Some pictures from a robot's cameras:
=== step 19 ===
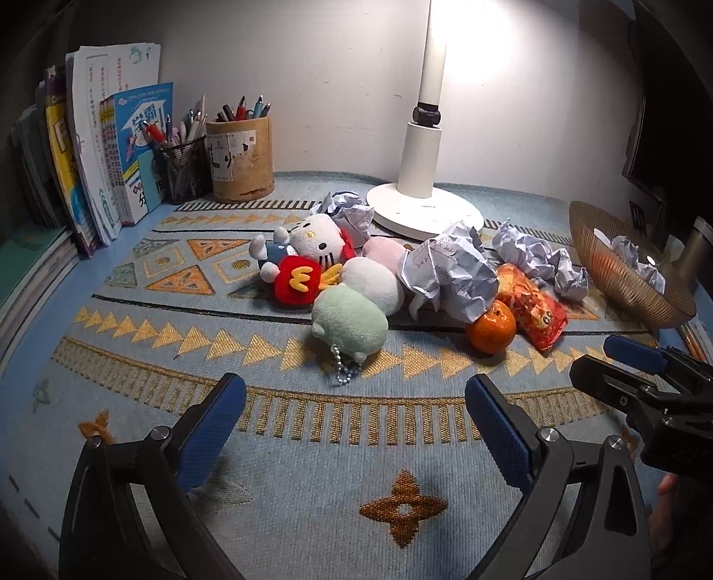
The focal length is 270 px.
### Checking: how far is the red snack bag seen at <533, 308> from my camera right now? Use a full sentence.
The scene depth at the red snack bag seen at <533, 308> is 18.9cm.

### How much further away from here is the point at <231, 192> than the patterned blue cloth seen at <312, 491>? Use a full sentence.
The depth of the point at <231, 192> exceeds that of the patterned blue cloth seen at <312, 491> by 22.2cm.

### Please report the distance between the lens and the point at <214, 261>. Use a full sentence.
The point at <214, 261> is at a depth of 24.6cm.

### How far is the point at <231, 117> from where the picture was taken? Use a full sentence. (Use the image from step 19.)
The photo places the point at <231, 117> at a depth of 29.1cm.

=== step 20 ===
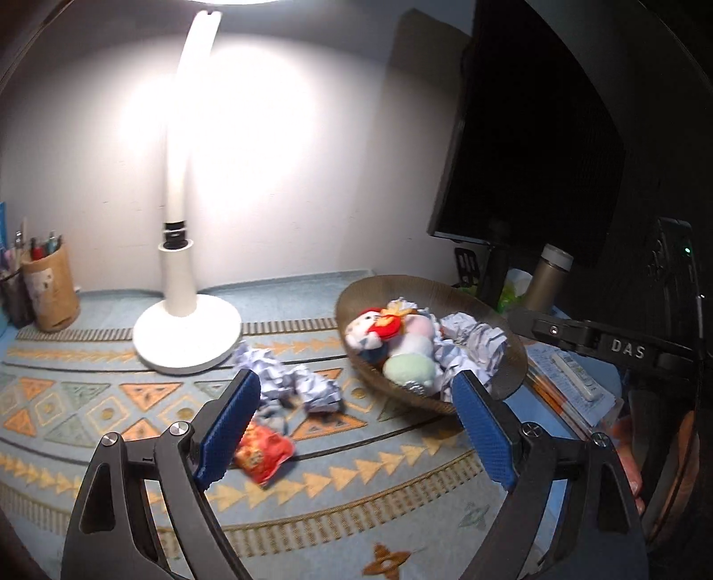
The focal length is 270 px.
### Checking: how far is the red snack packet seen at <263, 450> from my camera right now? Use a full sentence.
The red snack packet seen at <263, 450> sits 19.8cm from the camera.

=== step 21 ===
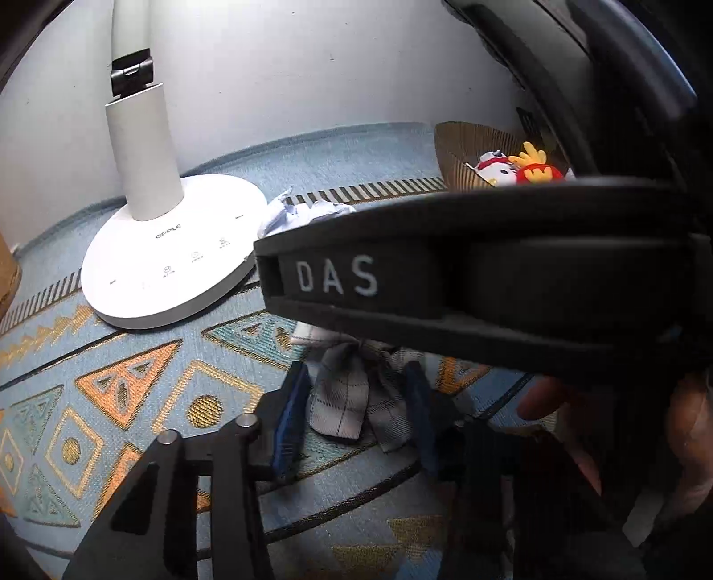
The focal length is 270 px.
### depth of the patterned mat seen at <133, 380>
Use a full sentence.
The patterned mat seen at <133, 380> has a depth from the camera of 10.7cm.

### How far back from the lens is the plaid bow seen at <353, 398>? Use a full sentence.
The camera is separated from the plaid bow seen at <353, 398> by 11.7cm.

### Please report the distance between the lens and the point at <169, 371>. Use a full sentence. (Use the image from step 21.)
Looking through the camera, the point at <169, 371> is about 11.6cm away.

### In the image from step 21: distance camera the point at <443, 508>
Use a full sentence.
The photo places the point at <443, 508> at a depth of 9.2cm.

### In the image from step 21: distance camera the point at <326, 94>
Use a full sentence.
The scene depth at the point at <326, 94> is 22.7cm.

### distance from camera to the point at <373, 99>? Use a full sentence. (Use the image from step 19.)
The point at <373, 99> appears at a camera distance of 32.2cm.

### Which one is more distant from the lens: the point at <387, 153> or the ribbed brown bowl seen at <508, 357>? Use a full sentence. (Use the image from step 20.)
Out of the point at <387, 153> and the ribbed brown bowl seen at <508, 357>, the one further from the camera is the point at <387, 153>.

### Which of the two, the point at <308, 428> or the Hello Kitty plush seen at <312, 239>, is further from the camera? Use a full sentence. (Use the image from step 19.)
Out of the point at <308, 428> and the Hello Kitty plush seen at <312, 239>, the one further from the camera is the Hello Kitty plush seen at <312, 239>.

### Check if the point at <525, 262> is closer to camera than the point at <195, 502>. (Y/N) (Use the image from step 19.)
N

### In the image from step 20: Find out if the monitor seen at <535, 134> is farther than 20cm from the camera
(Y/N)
Y

